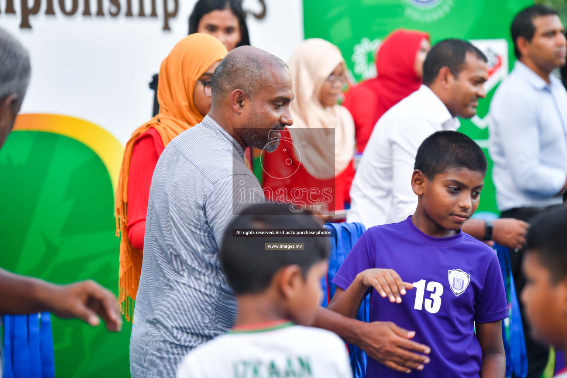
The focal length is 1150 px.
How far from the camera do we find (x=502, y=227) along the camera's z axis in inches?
231

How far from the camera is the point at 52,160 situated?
6.98 m

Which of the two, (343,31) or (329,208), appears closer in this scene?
(329,208)

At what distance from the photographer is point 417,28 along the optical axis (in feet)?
30.7

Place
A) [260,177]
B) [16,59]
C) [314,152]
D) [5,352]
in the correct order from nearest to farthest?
[16,59] < [5,352] < [314,152] < [260,177]

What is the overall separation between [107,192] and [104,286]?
1.93 ft

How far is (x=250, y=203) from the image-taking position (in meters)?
3.27

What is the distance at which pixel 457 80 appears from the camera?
20.4 feet

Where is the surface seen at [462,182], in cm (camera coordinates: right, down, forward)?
(69, -3, 443)

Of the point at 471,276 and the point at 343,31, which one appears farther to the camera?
the point at 343,31

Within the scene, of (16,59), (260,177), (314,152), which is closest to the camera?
(16,59)

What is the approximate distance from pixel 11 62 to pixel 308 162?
4.07m

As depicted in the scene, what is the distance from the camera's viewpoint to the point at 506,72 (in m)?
9.73

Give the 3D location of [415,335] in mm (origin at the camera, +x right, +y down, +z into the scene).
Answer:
(475, 527, 4129)

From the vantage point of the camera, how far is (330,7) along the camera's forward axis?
28.4 ft

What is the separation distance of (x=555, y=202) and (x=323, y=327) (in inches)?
137

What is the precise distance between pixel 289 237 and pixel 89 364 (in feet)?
14.3

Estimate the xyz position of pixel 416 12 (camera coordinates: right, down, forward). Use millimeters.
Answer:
(1081, -1431, 9312)

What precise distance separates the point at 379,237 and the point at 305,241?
1420mm

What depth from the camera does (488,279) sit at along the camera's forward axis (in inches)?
166

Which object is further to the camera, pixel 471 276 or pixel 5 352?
pixel 5 352

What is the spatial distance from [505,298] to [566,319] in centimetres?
143

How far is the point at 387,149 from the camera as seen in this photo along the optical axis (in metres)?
5.91
